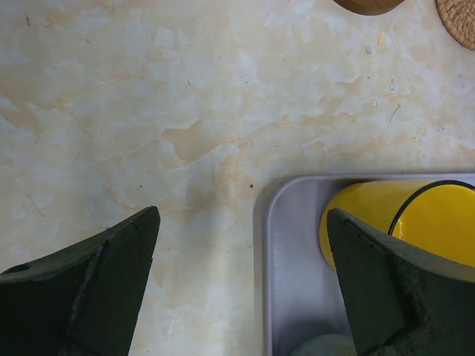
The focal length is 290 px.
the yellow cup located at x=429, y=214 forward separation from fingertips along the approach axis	0.039 m
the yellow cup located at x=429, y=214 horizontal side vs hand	right
